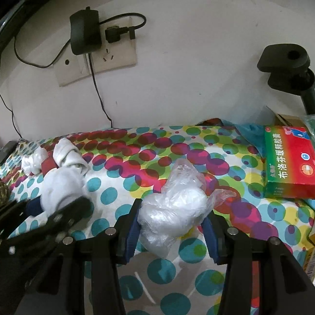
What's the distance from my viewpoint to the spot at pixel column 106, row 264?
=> It's roughly 5.1 centimetres from the lens.
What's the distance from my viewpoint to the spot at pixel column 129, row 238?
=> It's roughly 7.3 centimetres from the lens.
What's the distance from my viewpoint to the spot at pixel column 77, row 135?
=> It's roughly 29.6 centimetres from the lens.
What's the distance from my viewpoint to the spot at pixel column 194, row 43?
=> It's roughly 16.2 centimetres from the lens.
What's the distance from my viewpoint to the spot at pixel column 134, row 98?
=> It's roughly 23.9 centimetres from the lens.
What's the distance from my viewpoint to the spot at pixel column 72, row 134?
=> It's roughly 30.5 centimetres from the lens.
